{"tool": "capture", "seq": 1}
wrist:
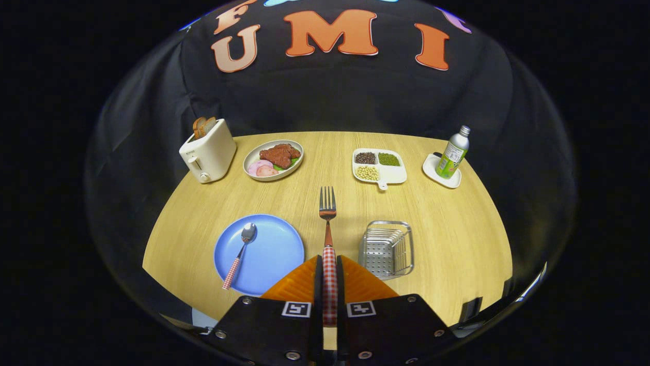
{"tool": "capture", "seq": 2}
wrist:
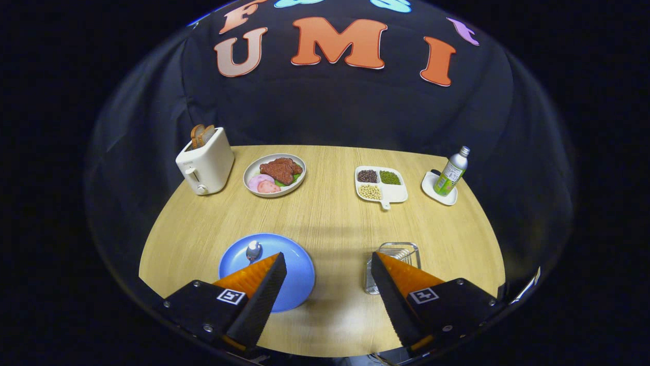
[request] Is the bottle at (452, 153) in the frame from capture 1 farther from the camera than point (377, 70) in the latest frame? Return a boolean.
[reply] false
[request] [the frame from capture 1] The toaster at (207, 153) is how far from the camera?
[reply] 41.7 centimetres
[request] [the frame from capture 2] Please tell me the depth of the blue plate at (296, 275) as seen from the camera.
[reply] 28.5 centimetres
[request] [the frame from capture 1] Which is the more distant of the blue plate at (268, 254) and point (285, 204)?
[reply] point (285, 204)
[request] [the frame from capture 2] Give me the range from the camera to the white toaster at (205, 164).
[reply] 39.3 centimetres
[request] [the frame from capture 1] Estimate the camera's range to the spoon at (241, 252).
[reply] 29.5 centimetres
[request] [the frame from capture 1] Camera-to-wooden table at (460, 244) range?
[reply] 26.7 centimetres
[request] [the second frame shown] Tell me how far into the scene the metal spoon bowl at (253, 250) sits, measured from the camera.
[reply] 31.3 centimetres
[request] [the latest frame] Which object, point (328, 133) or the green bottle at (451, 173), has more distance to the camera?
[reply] point (328, 133)
